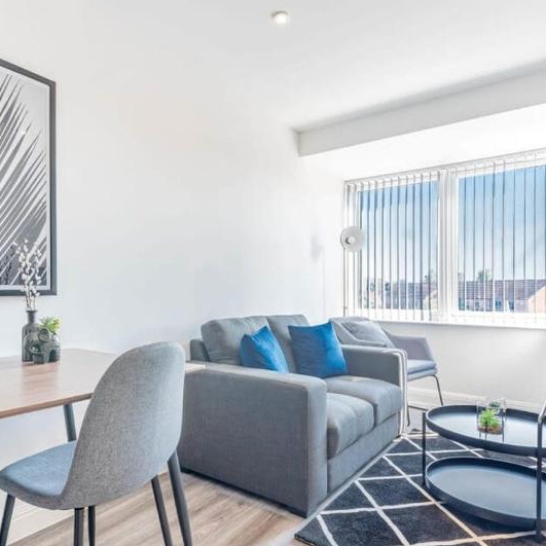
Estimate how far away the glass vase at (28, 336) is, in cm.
182.6
